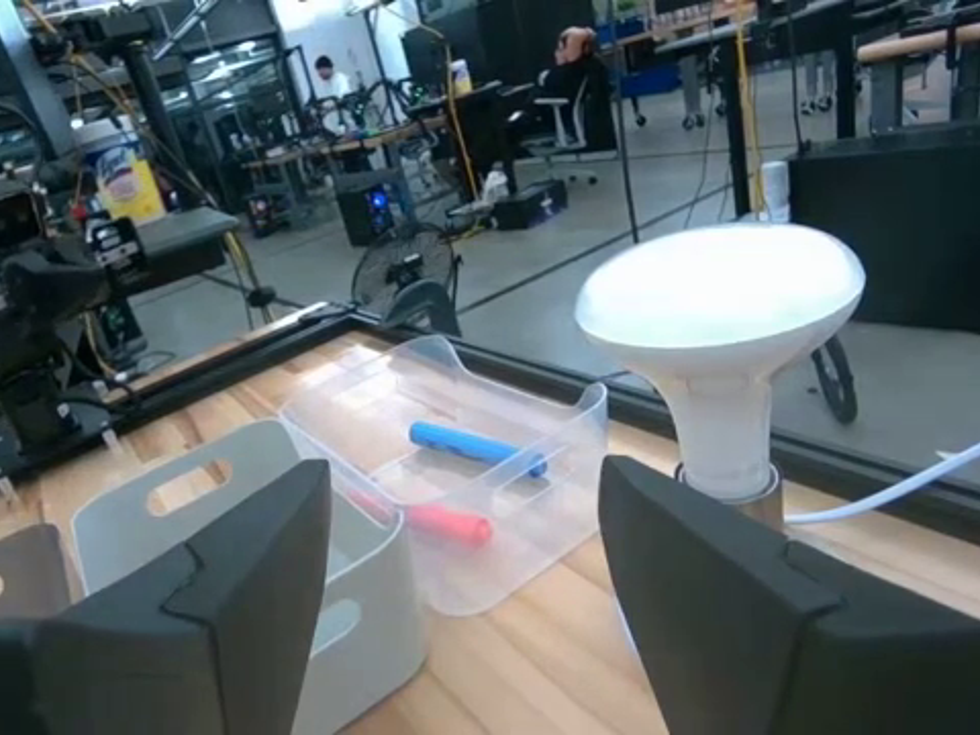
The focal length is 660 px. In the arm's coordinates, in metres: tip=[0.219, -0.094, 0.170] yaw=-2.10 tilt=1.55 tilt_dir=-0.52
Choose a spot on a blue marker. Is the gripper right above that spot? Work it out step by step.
Blue marker: at (437, 437)
Spot straight below the gripper: below the picture
Error right in the picture ≈ -0.036 m
Error up in the picture ≈ 0.344 m
Picture right, in the arm's axes = (cos(yaw), sin(yaw)) = (cos(-2.10), sin(-2.10)) = (-0.505, -0.863)
Picture up, in the arm's axes = (-sin(yaw), cos(yaw)) = (0.863, -0.505)
Move = error right × picture right + error up × picture up = -0.036 × (-0.505, -0.863) + 0.344 × (0.863, -0.505) = (0.315, -0.143) m
Target = tip + move = (0.219, -0.094) + (0.315, -0.143) = (0.534, -0.237) m
Distance to move = √(0.315² + (-0.143)²) = 0.346 m
Lined up (within 0.02 m)? 0.346 ≥ 0.02, so no
